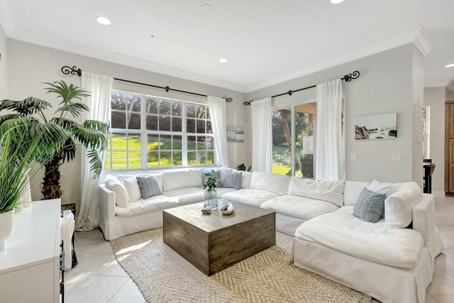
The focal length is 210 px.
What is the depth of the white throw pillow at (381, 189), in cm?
242.2
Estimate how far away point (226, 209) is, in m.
2.518
